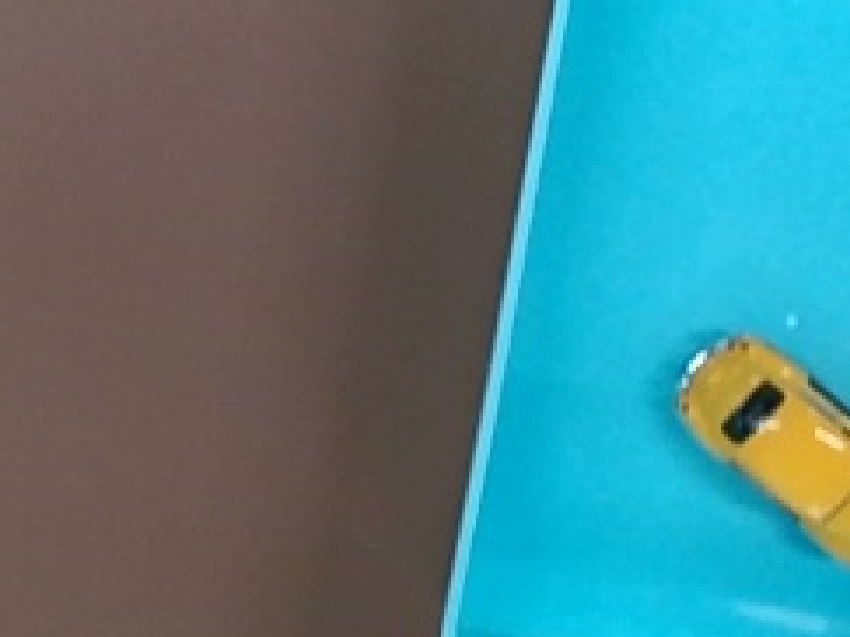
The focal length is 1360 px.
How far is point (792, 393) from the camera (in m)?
0.502
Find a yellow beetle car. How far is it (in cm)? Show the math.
Location: (750, 404)
Edge pixels: (764, 490), (839, 402)
Apparent size = sqrt((839 - 764)^2 + (490 - 402)^2) = 116 px
True size ≈ 4.4 cm
Depth = focal length * true size / apparent size = 1360 * 4.4 / 116 = 51.6 cm
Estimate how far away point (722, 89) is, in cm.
50.8
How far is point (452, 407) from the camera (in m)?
0.540
